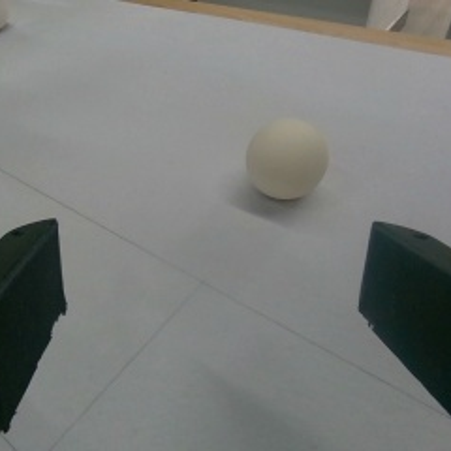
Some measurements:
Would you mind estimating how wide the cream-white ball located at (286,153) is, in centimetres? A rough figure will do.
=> 4 cm
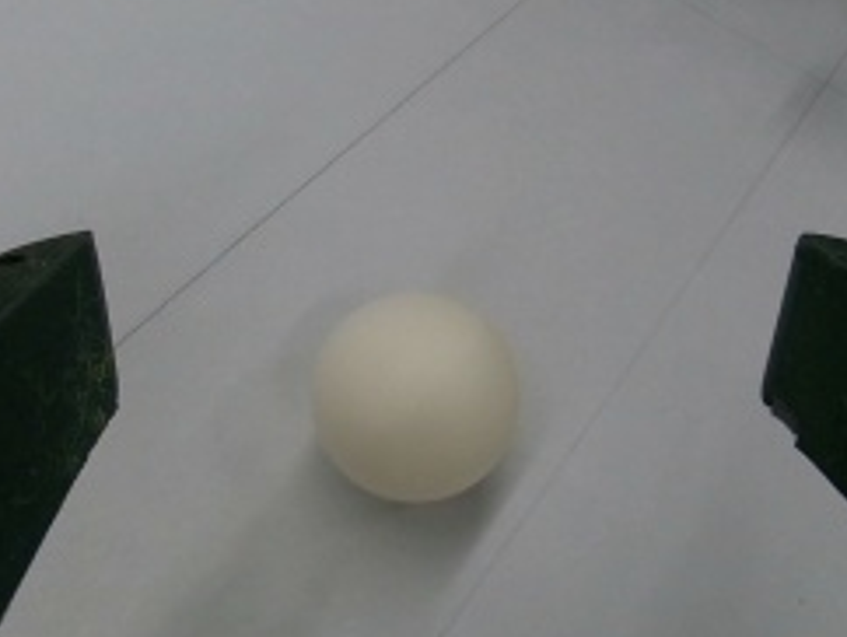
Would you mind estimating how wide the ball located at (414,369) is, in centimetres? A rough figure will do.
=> 4 cm
